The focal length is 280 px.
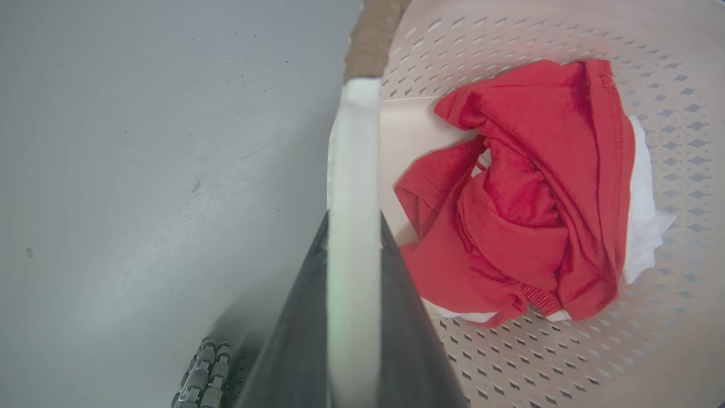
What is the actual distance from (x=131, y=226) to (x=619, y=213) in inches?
16.19

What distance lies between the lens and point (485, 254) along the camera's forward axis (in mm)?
214

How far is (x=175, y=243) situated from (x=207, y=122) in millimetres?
116

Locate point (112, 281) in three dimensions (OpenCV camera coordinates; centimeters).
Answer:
(-22.7, 7.9, 24.6)

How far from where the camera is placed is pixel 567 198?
0.21 metres

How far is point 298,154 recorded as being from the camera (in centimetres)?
26.8

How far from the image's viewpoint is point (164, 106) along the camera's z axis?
0.25 m

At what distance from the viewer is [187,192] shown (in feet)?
0.83

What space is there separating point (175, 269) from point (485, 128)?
1.002ft

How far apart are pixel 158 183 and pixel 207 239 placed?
0.07 metres

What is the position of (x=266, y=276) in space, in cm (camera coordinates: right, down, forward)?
(-9.2, 7.9, 27.3)

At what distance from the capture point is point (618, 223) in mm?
208

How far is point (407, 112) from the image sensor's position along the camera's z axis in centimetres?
25.1

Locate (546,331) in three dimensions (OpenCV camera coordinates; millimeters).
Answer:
(164, 119, 237)

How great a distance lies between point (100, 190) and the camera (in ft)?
0.79

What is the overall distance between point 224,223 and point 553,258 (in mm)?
288

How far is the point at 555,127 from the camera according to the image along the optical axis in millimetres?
213

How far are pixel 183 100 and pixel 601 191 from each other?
1.172 feet
